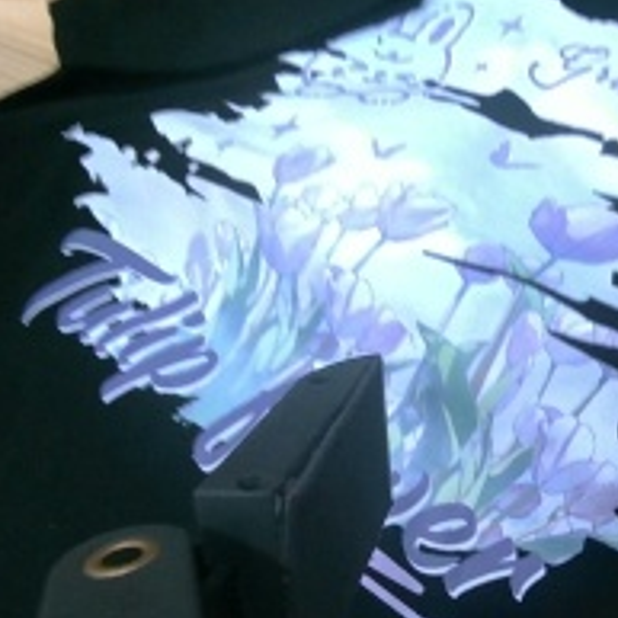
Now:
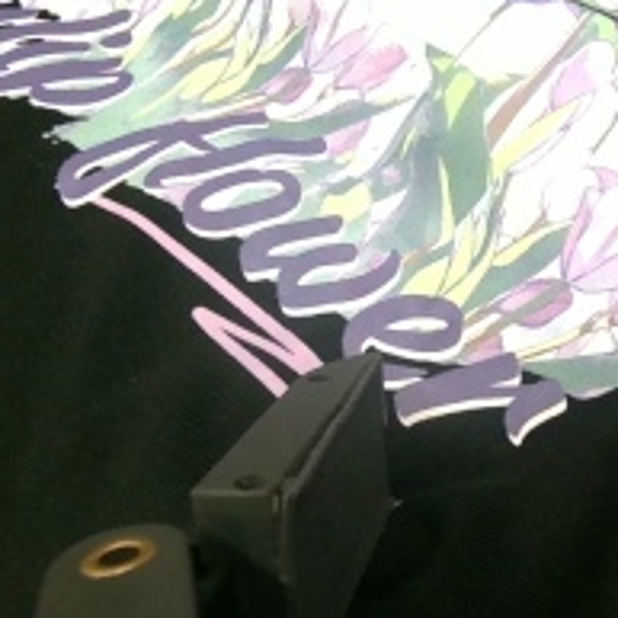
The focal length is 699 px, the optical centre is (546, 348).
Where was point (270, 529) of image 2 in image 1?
on the gripper
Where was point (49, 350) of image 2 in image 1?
out of view
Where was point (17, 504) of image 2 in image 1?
out of view
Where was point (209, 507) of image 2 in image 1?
on the gripper
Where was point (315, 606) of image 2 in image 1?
on the gripper
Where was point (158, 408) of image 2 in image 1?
out of view
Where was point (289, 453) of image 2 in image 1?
on the gripper
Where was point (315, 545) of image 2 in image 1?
on the gripper
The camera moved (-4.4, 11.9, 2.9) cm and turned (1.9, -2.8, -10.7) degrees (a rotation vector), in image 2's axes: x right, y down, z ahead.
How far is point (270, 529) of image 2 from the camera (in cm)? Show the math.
In image 1: it moves with the camera, so can't triangulate
Depth ≈ 6.6 cm
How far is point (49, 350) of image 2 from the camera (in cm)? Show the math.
In image 1: out of view, so can't triangulate
Depth ≈ 15.0 cm
